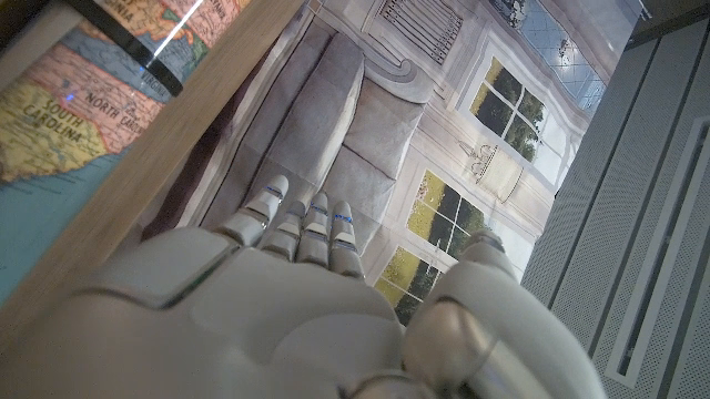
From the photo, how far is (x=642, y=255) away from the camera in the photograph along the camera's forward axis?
1067 mm

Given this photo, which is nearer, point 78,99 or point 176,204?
point 78,99

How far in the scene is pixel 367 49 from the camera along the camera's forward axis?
57.4cm

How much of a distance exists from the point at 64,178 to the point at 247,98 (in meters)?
0.399

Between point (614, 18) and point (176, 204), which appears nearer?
point (176, 204)

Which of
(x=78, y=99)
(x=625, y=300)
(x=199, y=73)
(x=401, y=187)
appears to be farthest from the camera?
(x=625, y=300)

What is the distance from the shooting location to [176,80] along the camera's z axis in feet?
0.543

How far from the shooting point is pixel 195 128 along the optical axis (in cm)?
41.7

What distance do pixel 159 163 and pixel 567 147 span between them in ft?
3.432

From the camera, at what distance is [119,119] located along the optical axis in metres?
0.145

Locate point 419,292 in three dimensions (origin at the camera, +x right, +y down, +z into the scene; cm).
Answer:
(15.4, 19.1, 60.4)

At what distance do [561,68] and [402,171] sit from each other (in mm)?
612

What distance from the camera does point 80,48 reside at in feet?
0.398

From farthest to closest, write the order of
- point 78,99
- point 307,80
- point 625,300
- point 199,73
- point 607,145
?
point 607,145 → point 625,300 → point 307,80 → point 199,73 → point 78,99

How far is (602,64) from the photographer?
0.789 metres

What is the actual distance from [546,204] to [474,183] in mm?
277

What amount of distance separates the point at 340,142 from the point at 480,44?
0.478 m

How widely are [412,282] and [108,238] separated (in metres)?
0.575

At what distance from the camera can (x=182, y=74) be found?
0.167 meters

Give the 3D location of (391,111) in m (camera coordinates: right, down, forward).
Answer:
(0.083, -0.218, 0.603)

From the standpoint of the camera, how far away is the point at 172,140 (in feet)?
1.223

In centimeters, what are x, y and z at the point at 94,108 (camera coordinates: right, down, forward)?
(-14.2, -5.0, 13.3)

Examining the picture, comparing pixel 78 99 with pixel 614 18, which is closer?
pixel 78 99
